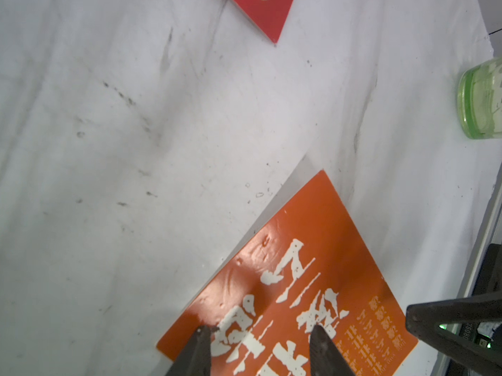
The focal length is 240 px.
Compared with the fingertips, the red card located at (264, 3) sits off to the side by 0.5 cm to the right.
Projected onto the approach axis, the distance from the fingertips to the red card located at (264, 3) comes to 6.2 cm.
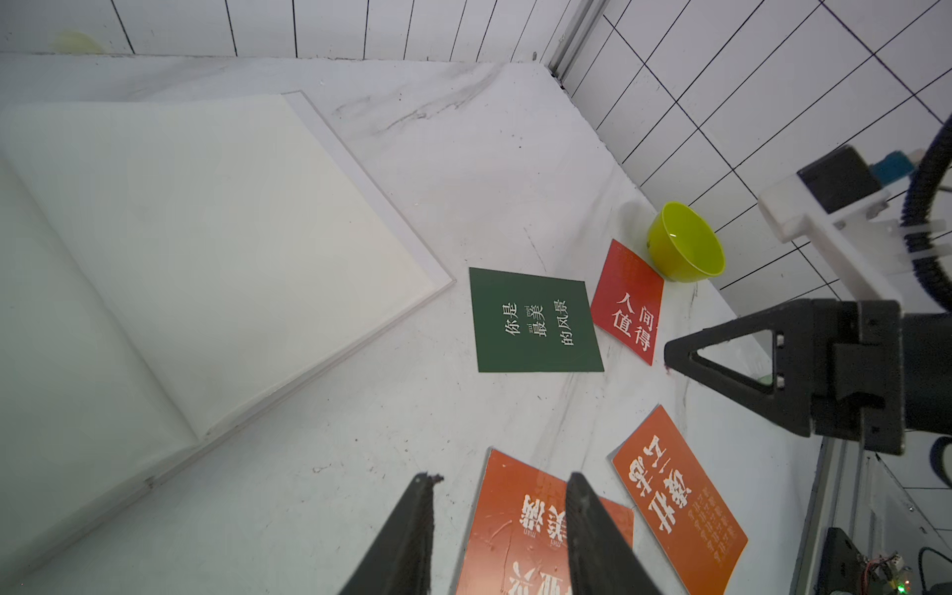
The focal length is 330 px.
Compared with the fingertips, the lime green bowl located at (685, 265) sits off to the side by 24.3 cm to the right.
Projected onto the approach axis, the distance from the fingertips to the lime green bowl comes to 33.0 cm.
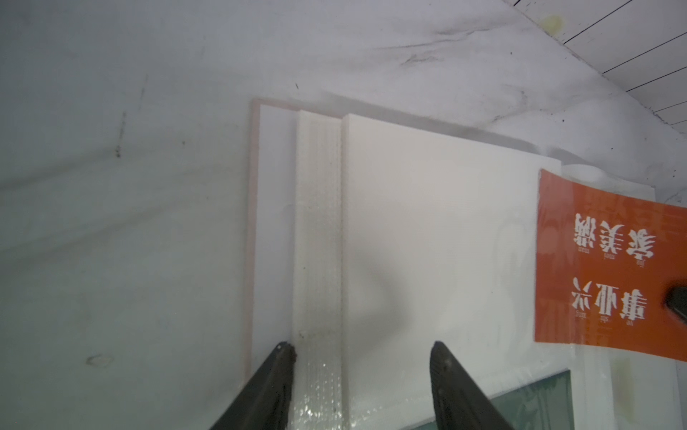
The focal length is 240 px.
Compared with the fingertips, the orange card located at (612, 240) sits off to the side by 17.7 cm to the right.
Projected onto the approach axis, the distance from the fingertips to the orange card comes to 7.9 cm.
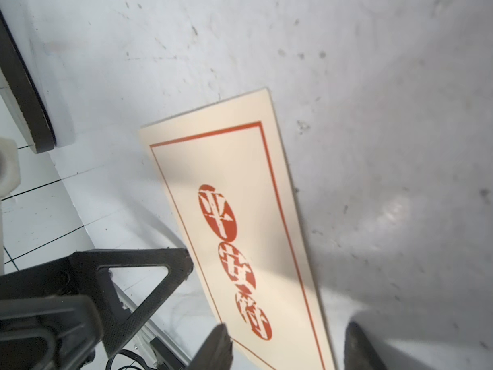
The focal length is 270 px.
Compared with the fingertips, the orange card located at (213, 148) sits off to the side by 2.9 cm to the left.
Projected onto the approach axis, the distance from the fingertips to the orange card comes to 3.7 cm.
